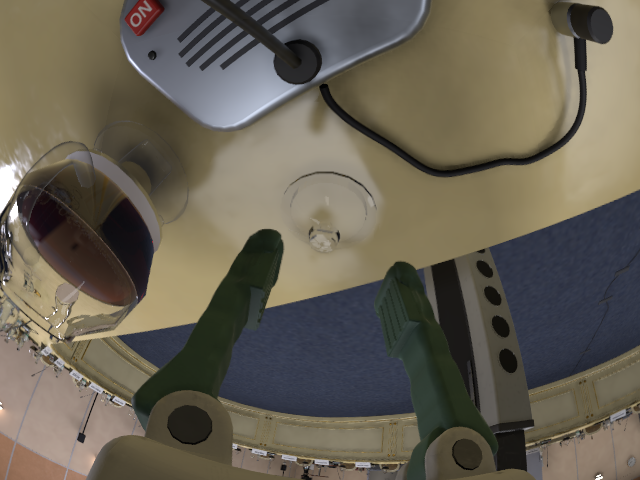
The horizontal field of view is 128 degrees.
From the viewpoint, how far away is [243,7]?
3.90 inches

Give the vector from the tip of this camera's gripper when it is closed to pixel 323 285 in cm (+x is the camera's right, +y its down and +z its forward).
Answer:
(-0.2, 3.0, 15.2)

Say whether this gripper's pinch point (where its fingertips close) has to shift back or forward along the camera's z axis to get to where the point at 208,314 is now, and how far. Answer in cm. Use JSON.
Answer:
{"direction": "back", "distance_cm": 5.6}

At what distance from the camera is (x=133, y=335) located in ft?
9.302

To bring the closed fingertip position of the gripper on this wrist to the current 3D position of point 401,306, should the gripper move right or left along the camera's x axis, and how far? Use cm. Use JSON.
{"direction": "right", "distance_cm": 2.7}

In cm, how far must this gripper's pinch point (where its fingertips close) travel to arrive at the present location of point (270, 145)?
10.3

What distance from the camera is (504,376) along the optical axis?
419 millimetres

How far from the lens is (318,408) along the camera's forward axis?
3.718m

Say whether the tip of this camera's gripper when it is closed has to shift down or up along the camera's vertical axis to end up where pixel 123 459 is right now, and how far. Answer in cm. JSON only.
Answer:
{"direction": "down", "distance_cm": 1.6}

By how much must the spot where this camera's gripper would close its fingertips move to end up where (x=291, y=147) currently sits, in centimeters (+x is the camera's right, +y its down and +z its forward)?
(-2.5, -7.8, 5.1)

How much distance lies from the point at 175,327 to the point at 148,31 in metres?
2.705

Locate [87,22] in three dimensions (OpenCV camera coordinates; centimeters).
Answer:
(-17.2, -16.1, 11.7)

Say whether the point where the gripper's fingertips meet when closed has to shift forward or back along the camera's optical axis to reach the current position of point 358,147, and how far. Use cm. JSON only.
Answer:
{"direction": "forward", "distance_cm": 4.5}

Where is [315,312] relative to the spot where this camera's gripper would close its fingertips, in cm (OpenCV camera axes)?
(-3.4, 43.7, 162.1)

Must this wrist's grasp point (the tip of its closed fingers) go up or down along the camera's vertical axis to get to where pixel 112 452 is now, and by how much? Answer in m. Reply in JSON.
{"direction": "down", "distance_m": 0.016}

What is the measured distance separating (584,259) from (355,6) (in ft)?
6.067

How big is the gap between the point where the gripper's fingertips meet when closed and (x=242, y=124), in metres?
0.094

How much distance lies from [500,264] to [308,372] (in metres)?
2.031

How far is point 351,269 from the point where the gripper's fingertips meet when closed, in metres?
0.132

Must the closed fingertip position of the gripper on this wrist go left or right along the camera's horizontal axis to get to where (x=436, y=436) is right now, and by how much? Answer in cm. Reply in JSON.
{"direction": "right", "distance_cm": 2.6}
